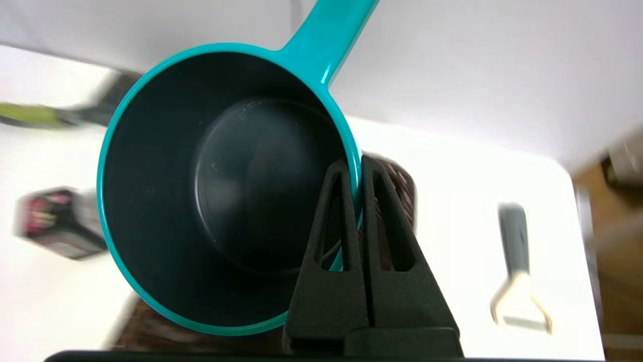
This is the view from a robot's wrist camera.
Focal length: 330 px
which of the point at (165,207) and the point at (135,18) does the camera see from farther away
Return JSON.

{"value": "point at (135,18)"}

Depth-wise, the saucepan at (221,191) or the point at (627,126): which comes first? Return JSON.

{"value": "saucepan at (221,191)"}

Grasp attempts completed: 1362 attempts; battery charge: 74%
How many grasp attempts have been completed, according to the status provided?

1362 attempts

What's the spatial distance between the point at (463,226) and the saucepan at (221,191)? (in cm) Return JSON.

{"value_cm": 32.2}

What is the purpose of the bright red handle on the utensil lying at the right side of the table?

The handle of that utensil is grey, not red.

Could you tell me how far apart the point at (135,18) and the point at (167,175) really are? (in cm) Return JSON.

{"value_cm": 35.4}

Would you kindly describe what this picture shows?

A black gripper is positioned at a teal pan with a dark interior, above a white table on which a few other items, including a utensil with a grey handle, are lying.

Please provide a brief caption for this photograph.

Gripper with cookware above a table

